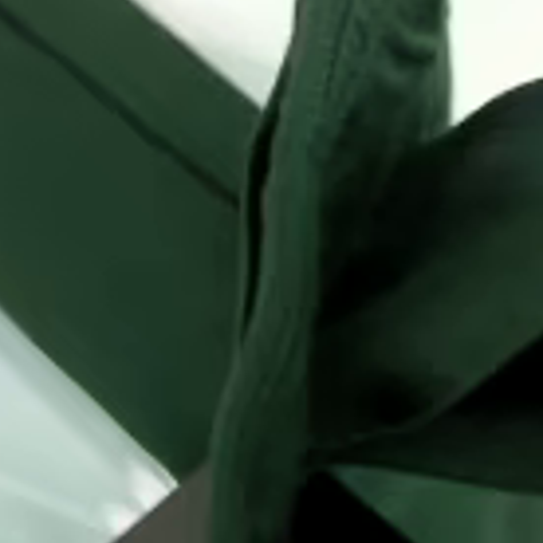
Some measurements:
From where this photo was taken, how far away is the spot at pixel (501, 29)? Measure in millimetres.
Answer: About 372 millimetres
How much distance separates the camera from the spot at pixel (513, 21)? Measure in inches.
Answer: About 14.7 inches
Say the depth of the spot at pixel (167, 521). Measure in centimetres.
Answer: About 14.9 centimetres
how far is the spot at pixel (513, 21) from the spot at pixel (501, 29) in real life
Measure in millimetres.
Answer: About 6 millimetres
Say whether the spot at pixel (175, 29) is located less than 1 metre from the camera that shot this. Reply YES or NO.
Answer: YES
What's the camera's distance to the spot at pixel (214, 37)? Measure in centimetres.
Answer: About 39.0 centimetres
